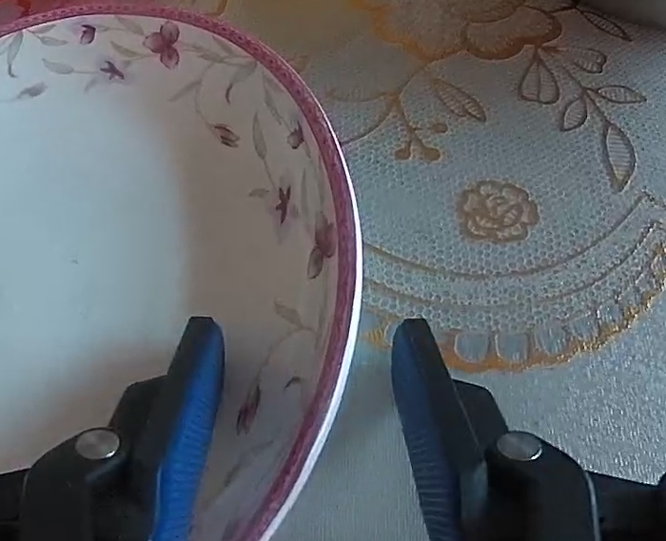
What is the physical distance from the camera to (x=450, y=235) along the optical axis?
0.151 m

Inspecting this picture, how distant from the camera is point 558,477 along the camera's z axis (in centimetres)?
7.3

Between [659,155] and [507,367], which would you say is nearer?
[507,367]

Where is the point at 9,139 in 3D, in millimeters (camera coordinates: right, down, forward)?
(-112, -42, 176)

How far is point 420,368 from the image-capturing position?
0.103 meters

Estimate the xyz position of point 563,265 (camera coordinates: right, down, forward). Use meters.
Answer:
(0.060, 0.000, 0.144)

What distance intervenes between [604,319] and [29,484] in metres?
0.128

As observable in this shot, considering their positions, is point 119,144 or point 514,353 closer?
point 514,353

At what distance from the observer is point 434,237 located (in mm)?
151

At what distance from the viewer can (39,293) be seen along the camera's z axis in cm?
14.7

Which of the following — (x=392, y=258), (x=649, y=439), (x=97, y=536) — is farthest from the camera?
(x=392, y=258)

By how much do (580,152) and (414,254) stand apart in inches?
2.43

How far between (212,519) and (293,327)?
0.149 ft

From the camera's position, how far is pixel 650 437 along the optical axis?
0.119m

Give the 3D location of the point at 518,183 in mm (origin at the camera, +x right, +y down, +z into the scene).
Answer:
(52, -23, 157)

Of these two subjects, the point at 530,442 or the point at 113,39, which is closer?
the point at 530,442

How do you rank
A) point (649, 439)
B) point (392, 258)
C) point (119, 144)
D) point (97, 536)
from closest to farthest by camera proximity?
point (97, 536) < point (649, 439) < point (392, 258) < point (119, 144)

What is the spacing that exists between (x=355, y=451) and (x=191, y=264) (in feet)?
0.205

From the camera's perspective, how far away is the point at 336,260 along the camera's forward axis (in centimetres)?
11.9

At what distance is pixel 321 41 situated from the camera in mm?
194

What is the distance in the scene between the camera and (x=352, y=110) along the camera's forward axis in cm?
17.6

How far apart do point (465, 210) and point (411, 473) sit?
0.233ft

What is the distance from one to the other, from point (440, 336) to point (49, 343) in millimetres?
99
